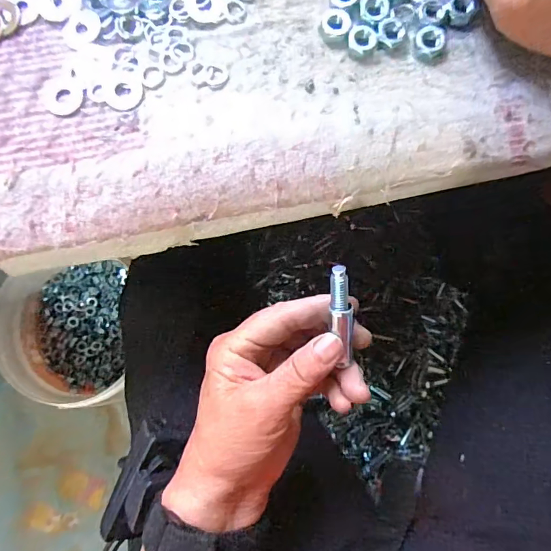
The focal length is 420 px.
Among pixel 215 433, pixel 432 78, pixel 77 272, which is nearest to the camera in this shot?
pixel 215 433

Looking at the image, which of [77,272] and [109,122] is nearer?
[109,122]

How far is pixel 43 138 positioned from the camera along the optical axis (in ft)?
0.780

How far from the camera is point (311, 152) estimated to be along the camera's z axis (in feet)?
0.760

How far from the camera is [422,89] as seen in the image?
0.240 meters

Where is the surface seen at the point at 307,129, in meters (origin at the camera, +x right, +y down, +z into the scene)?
(0.017, -0.080, 0.234)

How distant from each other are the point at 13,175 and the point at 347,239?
50.7 cm

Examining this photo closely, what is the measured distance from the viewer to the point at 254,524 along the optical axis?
0.246 m

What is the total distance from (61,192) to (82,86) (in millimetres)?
65

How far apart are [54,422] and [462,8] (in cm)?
79.7

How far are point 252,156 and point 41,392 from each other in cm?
53.2

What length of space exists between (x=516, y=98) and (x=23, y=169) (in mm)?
273

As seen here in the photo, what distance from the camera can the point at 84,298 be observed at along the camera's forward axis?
640 mm

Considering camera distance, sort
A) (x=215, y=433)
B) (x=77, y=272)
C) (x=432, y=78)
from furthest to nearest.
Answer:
(x=77, y=272), (x=432, y=78), (x=215, y=433)

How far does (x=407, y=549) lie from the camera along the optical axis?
0.302m

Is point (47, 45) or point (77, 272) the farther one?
point (77, 272)

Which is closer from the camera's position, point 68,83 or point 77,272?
point 68,83

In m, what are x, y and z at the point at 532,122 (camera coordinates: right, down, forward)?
(0.140, -0.083, 0.232)

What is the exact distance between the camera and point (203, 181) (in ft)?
0.756

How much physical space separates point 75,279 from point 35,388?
0.533 ft

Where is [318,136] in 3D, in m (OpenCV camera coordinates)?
(0.023, -0.076, 0.233)

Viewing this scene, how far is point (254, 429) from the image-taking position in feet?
0.698

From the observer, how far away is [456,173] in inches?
9.23
